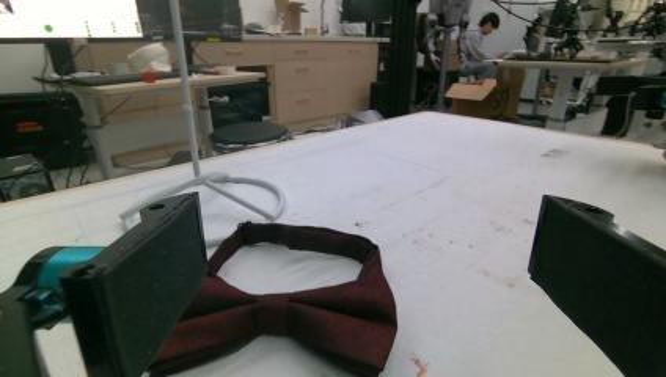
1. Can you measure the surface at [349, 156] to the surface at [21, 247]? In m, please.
About 0.340 meters, straight-line.
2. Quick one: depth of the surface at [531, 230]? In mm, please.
Somewhere near 279 millimeters.
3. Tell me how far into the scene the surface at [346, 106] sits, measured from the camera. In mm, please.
It's about 3575 millimeters away.
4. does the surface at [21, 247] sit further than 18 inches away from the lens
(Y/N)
N
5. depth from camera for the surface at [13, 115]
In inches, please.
Approximately 80.9 inches.
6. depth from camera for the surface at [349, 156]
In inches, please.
It's roughly 18.1 inches from the lens.
